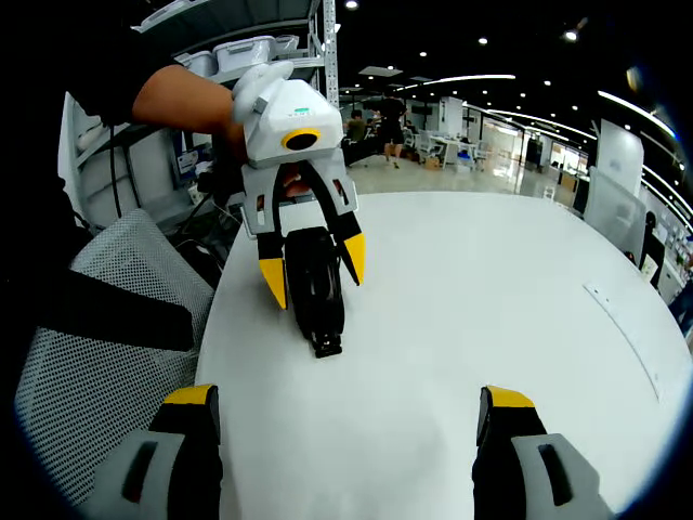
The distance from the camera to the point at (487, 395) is 8.6 cm.
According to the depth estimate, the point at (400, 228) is 37.8 cm from the camera.
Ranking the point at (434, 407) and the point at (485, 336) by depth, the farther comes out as the point at (485, 336).
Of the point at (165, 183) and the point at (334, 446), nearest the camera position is the point at (334, 446).
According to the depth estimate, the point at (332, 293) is 19.8 cm from the camera.
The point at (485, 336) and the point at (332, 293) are 16.1 cm apart.
